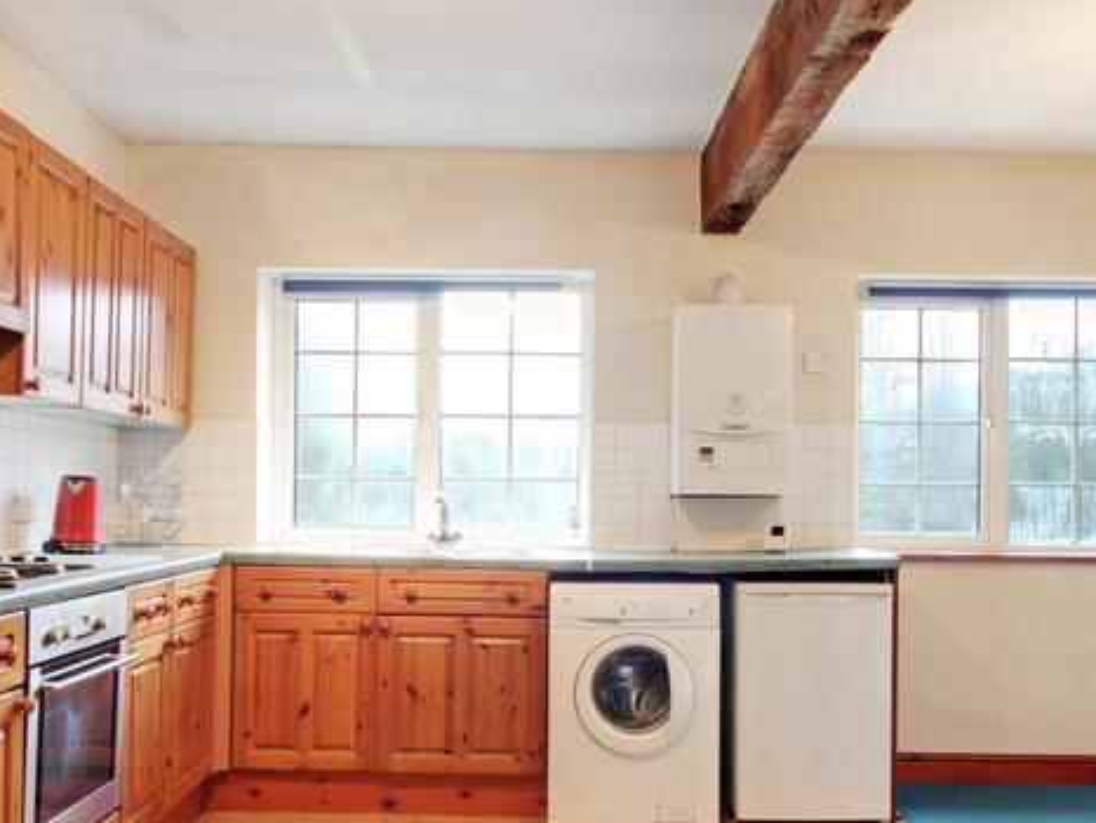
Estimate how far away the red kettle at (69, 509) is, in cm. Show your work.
Opposite edges: (72, 473), (72, 553)
True size ≈ 27.2 cm
Size in the image = 553 − 473 = 80 px
Focal length ≈ 1050 px
Distance = focal length × true size ÷ size in the image = 1050 × 27.2 ÷ 80 = 357.0 cm
